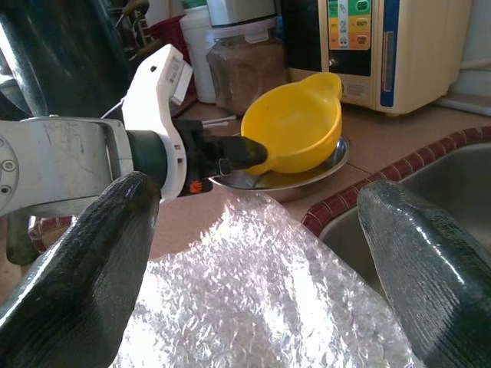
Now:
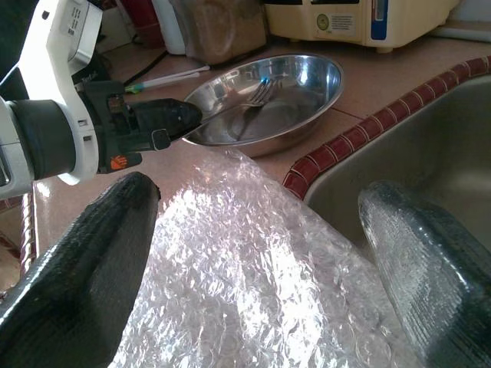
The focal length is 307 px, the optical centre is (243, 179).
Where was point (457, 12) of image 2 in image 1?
[457, 86]
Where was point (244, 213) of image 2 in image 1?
[270, 245]
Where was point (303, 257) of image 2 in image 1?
[319, 281]
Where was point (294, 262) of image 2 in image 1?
[311, 284]
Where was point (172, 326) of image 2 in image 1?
[212, 329]
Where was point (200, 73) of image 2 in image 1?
[228, 122]
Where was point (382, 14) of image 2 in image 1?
[390, 86]
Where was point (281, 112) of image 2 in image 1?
hidden
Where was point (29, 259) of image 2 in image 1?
hidden
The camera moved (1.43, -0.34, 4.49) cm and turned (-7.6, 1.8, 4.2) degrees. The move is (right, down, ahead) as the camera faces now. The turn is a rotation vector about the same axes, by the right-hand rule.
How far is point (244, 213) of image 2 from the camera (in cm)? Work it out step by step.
Match in image 1: (270, 245)
Lens distortion: small
Corrected for the turn = (270, 245) rotated by (7.6, -1.8, -4.2) degrees = (263, 202)
Parallax in x = 263 - 244 = 19 px
Pixels from centre = 263 - 243 = 20 px
Depth = (focal length × move right - pixels from centre × move ahead) / parallax = (307 × 1.43 - 20 × 4.49) / 19 = (439.01 - 89.8) / 19 = 349.21 / 19 = 18.4 cm
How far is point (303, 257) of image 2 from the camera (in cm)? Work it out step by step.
Match in image 1: (319, 281)
Lens distortion: small
Corrected for the turn = (319, 281) rotated by (7.6, -1.8, -4.2) degrees = (312, 232)
Parallax in y = 232 - 257 = -25 px
Pixels from centre = 232 - 179 = 53 px
Depth = (focal length × move down - pixels from centre × move ahead) / parallax = (307 × (-0.34) - 53 × 4.49) / (-25) = (-104.38 - 237.97) / (-25) = -342.35 / (-25) = 13.7 cm
